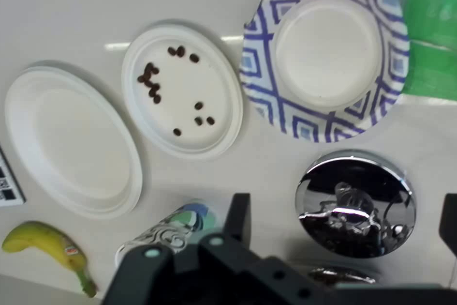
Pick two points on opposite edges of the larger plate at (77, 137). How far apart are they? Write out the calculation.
Real size ≈ 22.6 cm
Edges: (19, 76), (128, 211)
Size in the image = √((128 - 19)² + (211 - 76)²) = 174 px
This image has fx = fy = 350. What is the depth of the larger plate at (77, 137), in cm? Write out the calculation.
Depth = focal length × real size / size in the image = 350 × 22.6 / 174 = 45.5 cm
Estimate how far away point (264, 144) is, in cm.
39.7
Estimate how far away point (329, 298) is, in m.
0.08
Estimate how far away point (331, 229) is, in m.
0.40
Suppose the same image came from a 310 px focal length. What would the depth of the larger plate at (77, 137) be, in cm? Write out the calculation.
Depth = focal length × real size / size in the image = 310 × 22.6 / 174 = 40.3 cm
